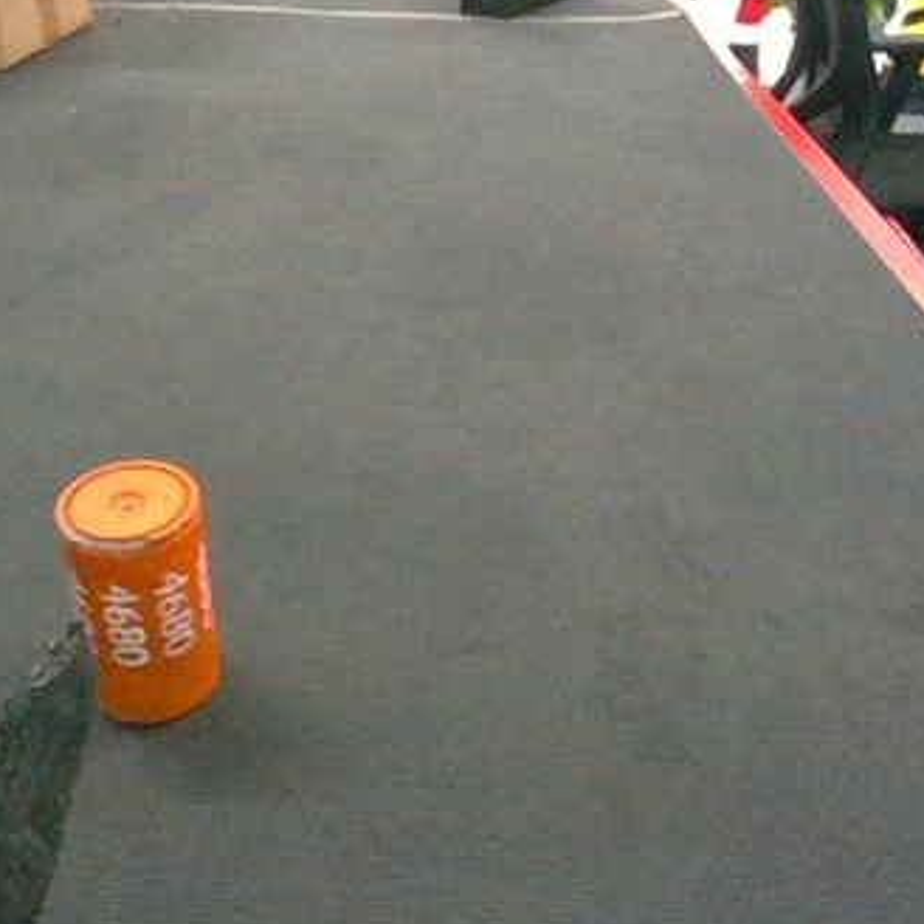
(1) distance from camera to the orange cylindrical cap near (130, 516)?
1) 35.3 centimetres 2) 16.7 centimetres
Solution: 1)
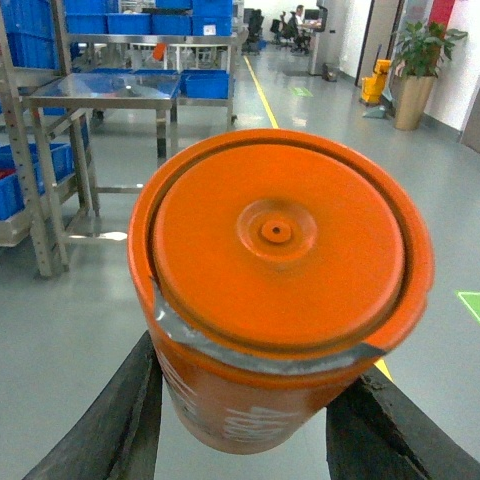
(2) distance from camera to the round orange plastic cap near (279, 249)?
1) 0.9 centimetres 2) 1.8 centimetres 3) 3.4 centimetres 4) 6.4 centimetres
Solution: 4)
